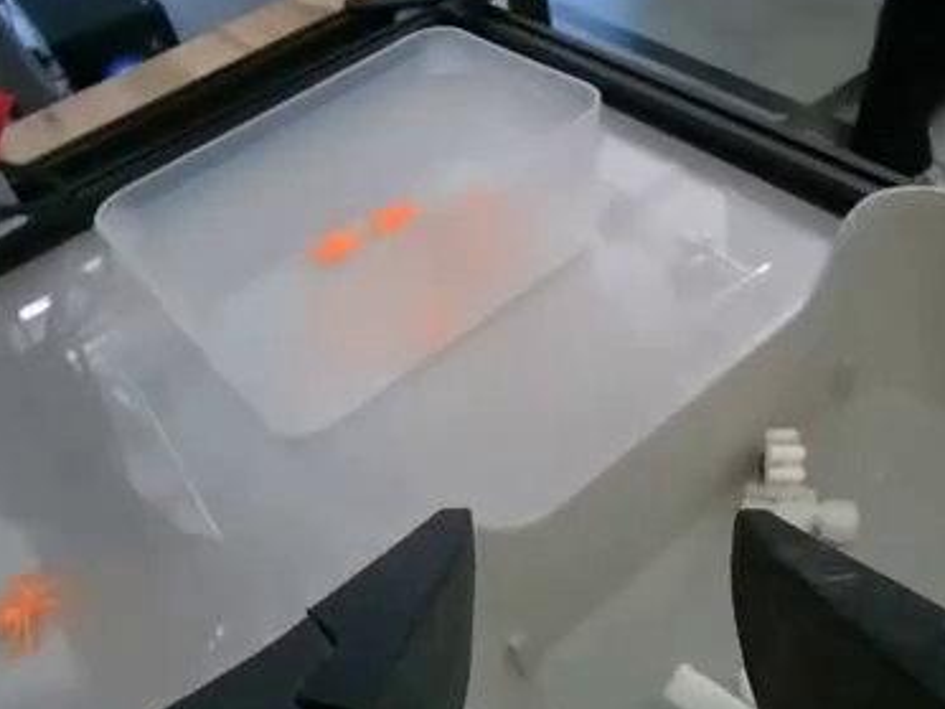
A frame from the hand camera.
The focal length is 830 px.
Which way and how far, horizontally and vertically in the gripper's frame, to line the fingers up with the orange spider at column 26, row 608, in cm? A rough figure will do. left 20 / down 11
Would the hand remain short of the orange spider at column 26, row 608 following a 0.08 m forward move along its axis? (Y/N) Y.
